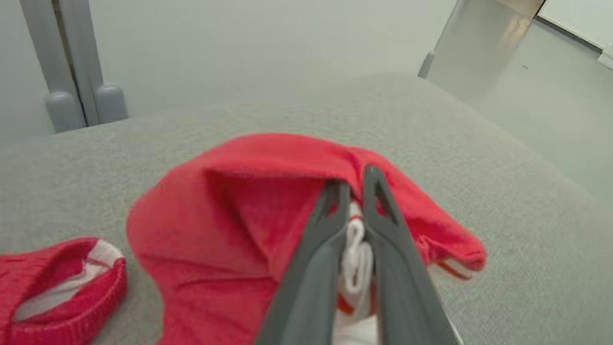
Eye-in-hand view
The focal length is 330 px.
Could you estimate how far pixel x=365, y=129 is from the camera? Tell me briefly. The distance between the lens and pixel x=365, y=129 is 456mm.
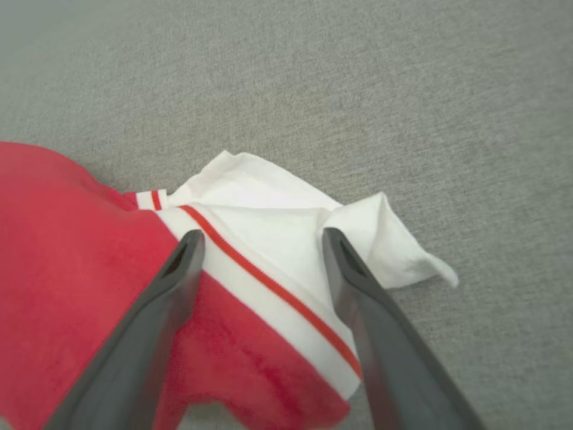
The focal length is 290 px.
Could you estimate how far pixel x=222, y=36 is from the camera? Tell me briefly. The distance between the lens and pixel x=222, y=36 is 204mm.
